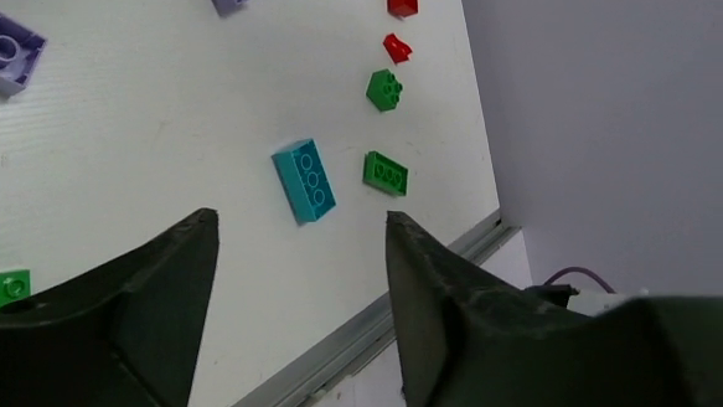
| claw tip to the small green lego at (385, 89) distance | 38 cm |
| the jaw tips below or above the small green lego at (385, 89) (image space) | below |
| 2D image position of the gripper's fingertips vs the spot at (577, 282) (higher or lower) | higher |
